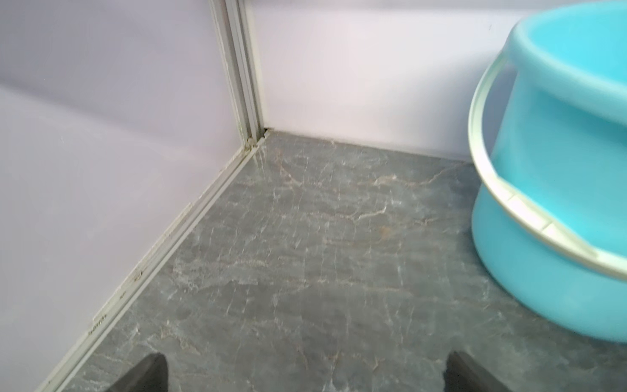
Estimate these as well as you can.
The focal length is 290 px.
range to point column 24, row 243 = 24 cm
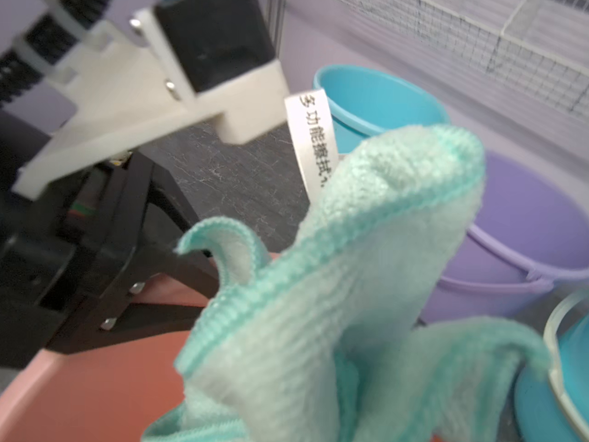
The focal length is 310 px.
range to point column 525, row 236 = 39 cm
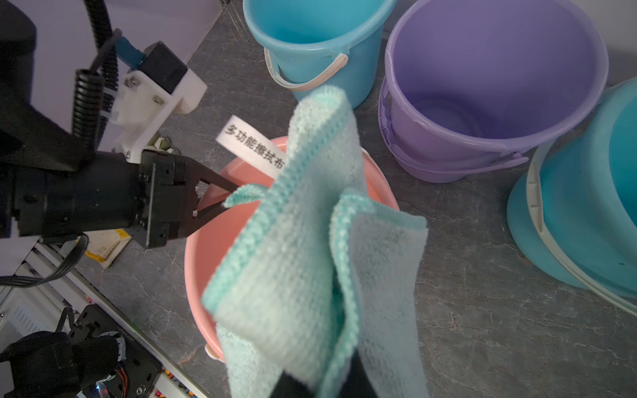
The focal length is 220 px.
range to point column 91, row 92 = 14 cm
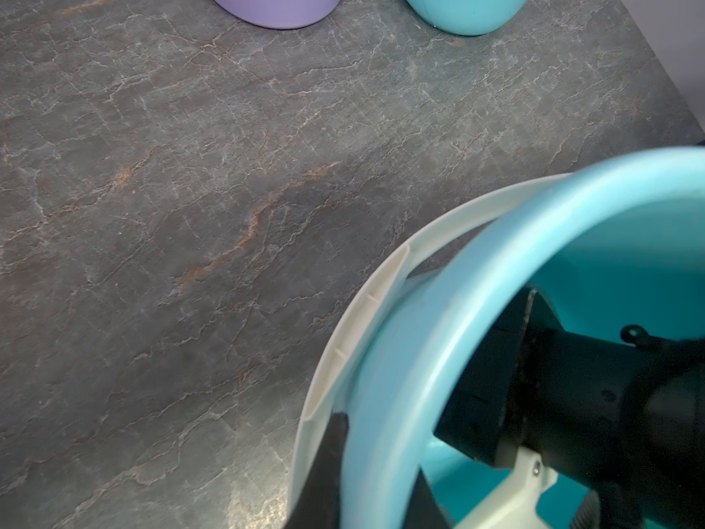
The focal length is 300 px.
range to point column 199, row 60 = 29 cm
